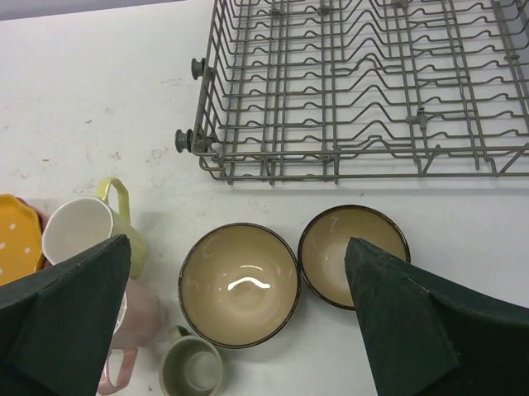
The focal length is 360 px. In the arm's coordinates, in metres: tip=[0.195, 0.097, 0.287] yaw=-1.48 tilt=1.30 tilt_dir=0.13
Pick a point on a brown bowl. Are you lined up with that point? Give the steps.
Brown bowl: pixel (240, 278)
Where the gripper would land, going straight down: (280, 311)
Offset right in the image: about -0.049 m
Offset up in the image: about 0.045 m
Image right, in the arm's axes = (cos(yaw), sin(yaw)) = (cos(-1.48), sin(-1.48)) = (0.091, -0.996)
Image up, in the arm's axes = (-sin(yaw), cos(yaw)) = (0.996, 0.091)
Move = offset right * image right + offset up * image up = -0.049 * (0.091, -0.996) + 0.045 * (0.996, 0.091) = (0.040, 0.053) m
Target = tip + move = (0.195, 0.097) + (0.040, 0.053) = (0.235, 0.150) m
Length of the move = sqrt(0.040^2 + 0.053^2) = 0.066 m
Lined up (within 0.02 m)? 0.066 >= 0.02, so no
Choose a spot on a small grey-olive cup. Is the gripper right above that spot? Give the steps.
Small grey-olive cup: pixel (191, 375)
Where the gripper would land, going straight down: (280, 311)
Offset right in the image: about -0.105 m
Offset up in the image: about -0.062 m
Image right, in the arm's axes = (cos(yaw), sin(yaw)) = (cos(-1.48), sin(-1.48)) = (0.091, -0.996)
Image up, in the arm's axes = (-sin(yaw), cos(yaw)) = (0.996, 0.091)
Move = offset right * image right + offset up * image up = -0.105 * (0.091, -0.996) + (-0.062) * (0.996, 0.091) = (-0.071, 0.099) m
Target = tip + move = (0.195, 0.097) + (-0.071, 0.099) = (0.124, 0.196) m
Length of the move = sqrt((-0.071)^2 + 0.099^2) = 0.122 m
Lined up (within 0.02 m)? 0.122 >= 0.02, so no
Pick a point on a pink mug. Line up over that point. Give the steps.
Pink mug: pixel (140, 315)
Where the gripper would land, going straight down: (280, 311)
Offset right in the image: about -0.142 m
Offset up in the image: about -0.003 m
Image right, in the arm's axes = (cos(yaw), sin(yaw)) = (cos(-1.48), sin(-1.48)) = (0.091, -0.996)
Image up, in the arm's axes = (-sin(yaw), cos(yaw)) = (0.996, 0.091)
Move = offset right * image right + offset up * image up = -0.142 * (0.091, -0.996) + (-0.003) * (0.996, 0.091) = (-0.016, 0.141) m
Target = tip + move = (0.195, 0.097) + (-0.016, 0.141) = (0.179, 0.238) m
Length of the move = sqrt((-0.016)^2 + 0.141^2) = 0.142 m
Lined up already (within 0.02 m)? 0.142 >= 0.02, so no
